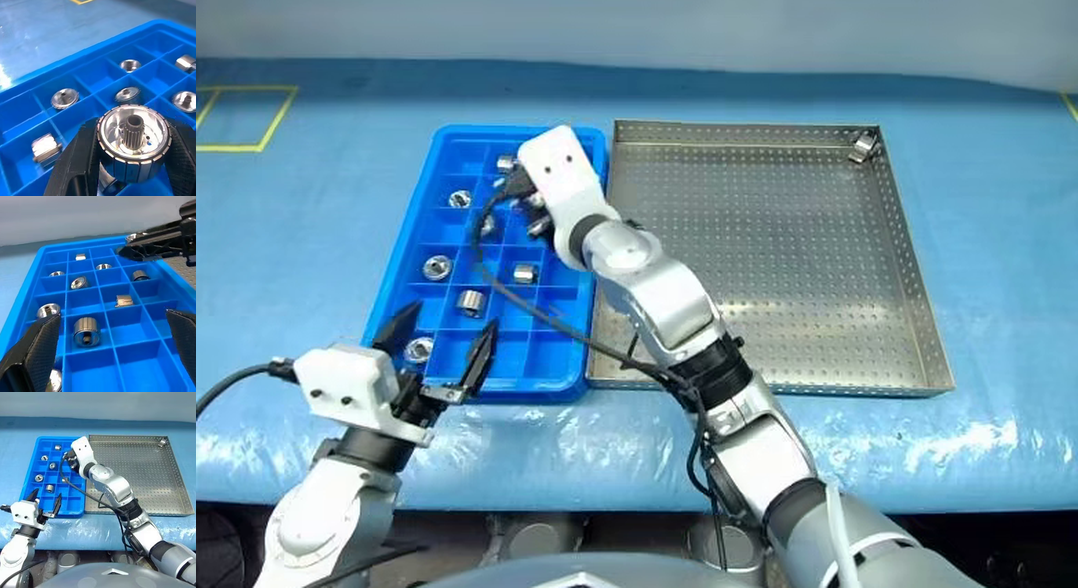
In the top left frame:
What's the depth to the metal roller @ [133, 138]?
7.3 cm

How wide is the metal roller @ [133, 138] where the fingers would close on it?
3.2 cm

